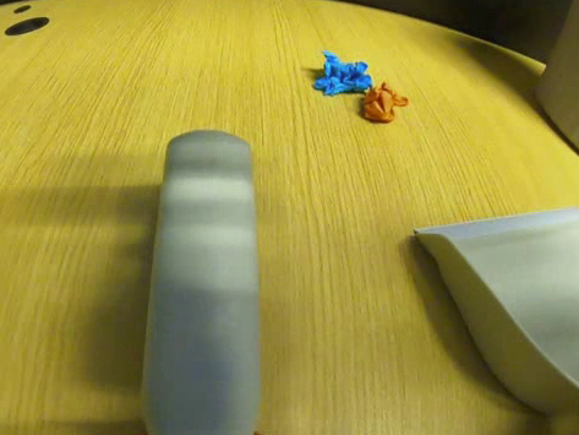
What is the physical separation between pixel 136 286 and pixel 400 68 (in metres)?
0.335

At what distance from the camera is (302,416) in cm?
15.0

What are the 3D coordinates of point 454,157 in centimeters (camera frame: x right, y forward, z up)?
(12.9, 28.0, 5.4)

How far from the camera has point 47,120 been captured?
0.233 meters

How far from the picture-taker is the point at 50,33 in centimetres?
32.2

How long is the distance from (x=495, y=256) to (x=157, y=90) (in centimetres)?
26.8

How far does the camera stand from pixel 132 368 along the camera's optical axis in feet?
0.483

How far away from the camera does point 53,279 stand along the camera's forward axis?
163 mm

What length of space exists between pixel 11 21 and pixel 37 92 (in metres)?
0.246

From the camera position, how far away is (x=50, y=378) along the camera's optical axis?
0.440 feet

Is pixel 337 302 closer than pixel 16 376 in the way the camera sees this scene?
No

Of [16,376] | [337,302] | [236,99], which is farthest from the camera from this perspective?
[236,99]

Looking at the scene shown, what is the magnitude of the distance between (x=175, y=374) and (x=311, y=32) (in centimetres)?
38.9

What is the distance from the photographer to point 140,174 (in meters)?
0.214

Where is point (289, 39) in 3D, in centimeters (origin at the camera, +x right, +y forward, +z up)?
(1.0, 35.3, 19.9)

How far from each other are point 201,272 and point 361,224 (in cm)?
11.7

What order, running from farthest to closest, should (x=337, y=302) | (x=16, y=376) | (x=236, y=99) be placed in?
1. (x=236, y=99)
2. (x=337, y=302)
3. (x=16, y=376)

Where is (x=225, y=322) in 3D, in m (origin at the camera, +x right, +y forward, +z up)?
(-0.020, 0.121, -0.038)

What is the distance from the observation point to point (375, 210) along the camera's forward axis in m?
0.229

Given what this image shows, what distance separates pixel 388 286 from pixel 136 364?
0.433 feet

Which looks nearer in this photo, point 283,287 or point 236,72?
point 283,287

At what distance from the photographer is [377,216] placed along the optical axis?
0.743 ft

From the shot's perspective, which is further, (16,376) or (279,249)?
(279,249)
